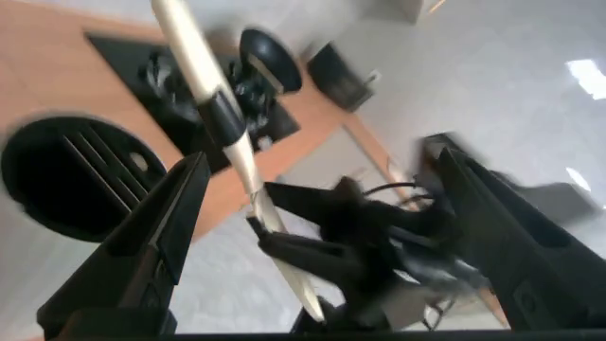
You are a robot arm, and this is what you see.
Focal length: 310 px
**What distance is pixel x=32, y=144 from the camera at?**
Around 0.234 metres.

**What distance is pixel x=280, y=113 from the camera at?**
Around 1.161 metres.

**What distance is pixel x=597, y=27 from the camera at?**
Around 1.328 metres.

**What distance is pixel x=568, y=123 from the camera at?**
Around 1.459 metres.

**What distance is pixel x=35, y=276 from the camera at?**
Around 0.222 metres.

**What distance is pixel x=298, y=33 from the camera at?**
Around 1.454 metres.

